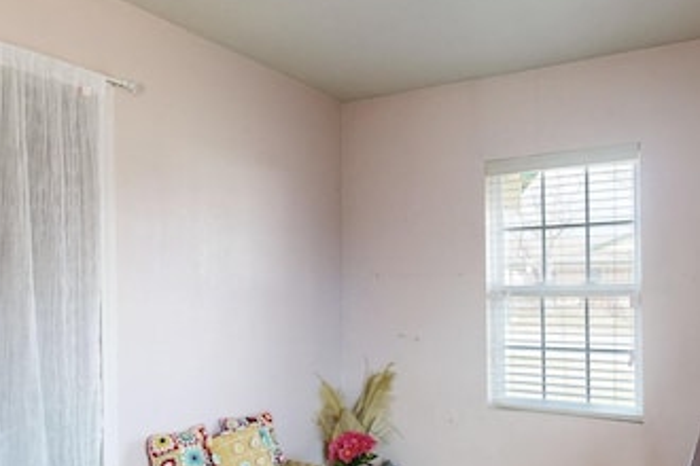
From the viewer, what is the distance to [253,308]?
3062 millimetres

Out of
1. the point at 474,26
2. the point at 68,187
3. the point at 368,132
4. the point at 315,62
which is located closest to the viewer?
the point at 68,187

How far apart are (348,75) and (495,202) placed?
3.38 ft

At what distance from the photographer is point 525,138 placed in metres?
3.17

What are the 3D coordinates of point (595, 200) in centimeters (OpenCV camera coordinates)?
(121, -15, 299)

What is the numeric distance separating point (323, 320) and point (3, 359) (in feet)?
6.00

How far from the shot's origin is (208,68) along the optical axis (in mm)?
2897

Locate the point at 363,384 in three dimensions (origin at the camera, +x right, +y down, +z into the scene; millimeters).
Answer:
(86, 908, 3560)

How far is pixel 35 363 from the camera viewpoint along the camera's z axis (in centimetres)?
207

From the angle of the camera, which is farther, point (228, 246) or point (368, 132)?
point (368, 132)

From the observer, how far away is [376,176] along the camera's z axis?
3.65m

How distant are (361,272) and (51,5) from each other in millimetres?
2048

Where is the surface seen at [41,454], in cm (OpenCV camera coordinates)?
(-104, 76, 206)

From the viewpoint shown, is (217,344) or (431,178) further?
(431,178)

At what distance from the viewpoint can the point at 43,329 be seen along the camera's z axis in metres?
2.11

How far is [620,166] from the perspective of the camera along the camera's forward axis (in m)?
2.94

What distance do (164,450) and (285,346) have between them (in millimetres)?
936

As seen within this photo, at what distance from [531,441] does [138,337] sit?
6.49ft

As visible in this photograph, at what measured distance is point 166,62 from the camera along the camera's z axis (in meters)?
2.69

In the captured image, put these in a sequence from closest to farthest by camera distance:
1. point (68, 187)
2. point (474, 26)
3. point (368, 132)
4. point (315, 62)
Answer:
point (68, 187) → point (474, 26) → point (315, 62) → point (368, 132)

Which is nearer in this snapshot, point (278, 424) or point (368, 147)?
point (278, 424)

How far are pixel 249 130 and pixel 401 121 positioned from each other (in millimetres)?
940

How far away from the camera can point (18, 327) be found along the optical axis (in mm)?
2040
